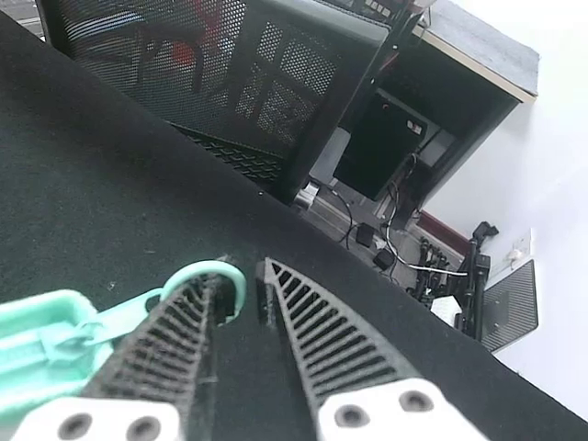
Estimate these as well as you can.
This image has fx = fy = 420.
> How far away from the viewer does the point at (x=251, y=189) sit? (Unit: metres)
Maybe 0.44 meters.
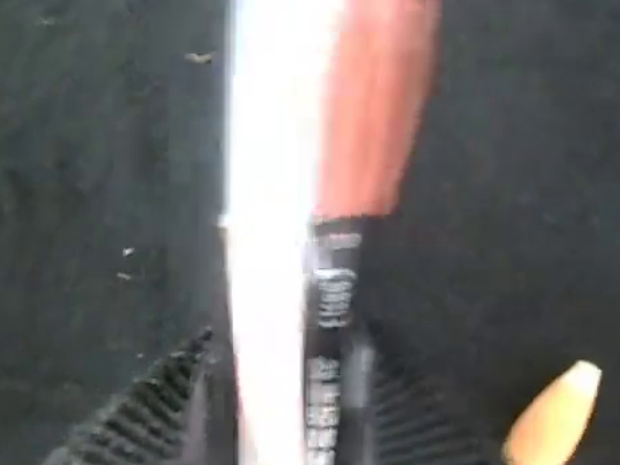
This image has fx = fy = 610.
> How far away from the viewer does the red pen at (x=375, y=93) sit? (Unit: metres)
Maybe 0.11 meters.
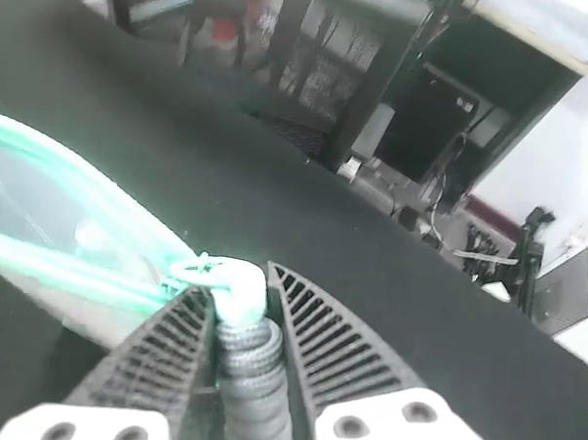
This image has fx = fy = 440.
> How far away from the viewer does the point at (x=586, y=80) sit? (Unit: metres)
Maybe 1.54 meters.
